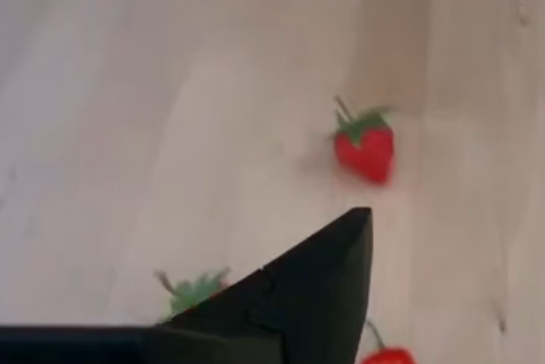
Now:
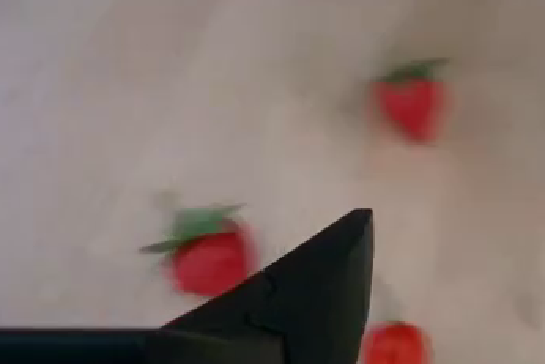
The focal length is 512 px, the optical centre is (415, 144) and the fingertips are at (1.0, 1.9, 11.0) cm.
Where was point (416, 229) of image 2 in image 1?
[391, 263]
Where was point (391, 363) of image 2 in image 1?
out of view
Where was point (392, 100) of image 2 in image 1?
[351, 150]
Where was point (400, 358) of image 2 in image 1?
out of view
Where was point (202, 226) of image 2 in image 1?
[195, 295]
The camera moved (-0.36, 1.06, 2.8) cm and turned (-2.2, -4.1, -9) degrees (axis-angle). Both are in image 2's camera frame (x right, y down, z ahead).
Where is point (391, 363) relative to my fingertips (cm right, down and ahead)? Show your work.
Match in image 1: out of view, so can't triangulate
Depth by eye ≈ 18.8 cm
Right of the camera = (x - centre x) · depth / focal length = (391 - 415) · 18.8 / 512 = -0.9 cm
Down from the camera = (y - centre y) · depth / focal length = (363 - 144) · 18.8 / 512 = 8.0 cm
Offset = (right, down, depth) - fingertips = (-0.9, 8.0, 18.8) - (1.0, 1.9, 11.0) = (-1.9, 6.1, 7.8) cm
If I closed now, would that point be between the fingertips? no
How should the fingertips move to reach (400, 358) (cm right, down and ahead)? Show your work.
Match in image 1: out of view, so can't triangulate
Depth by eye ≈ 18.9 cm
Right of the camera = (x - centre x) · depth / focal length = (400 - 415) · 18.9 / 512 = -0.6 cm
Down from the camera = (y - centre y) · depth / focal length = (358 - 144) · 18.9 / 512 = 7.9 cm
Offset = (right, down, depth) - fingertips = (-0.6, 7.9, 18.9) - (1.0, 1.9, 11.0) = (-1.6, 6.0, 7.9) cm
If I closed now, would that point be between the fingertips? no
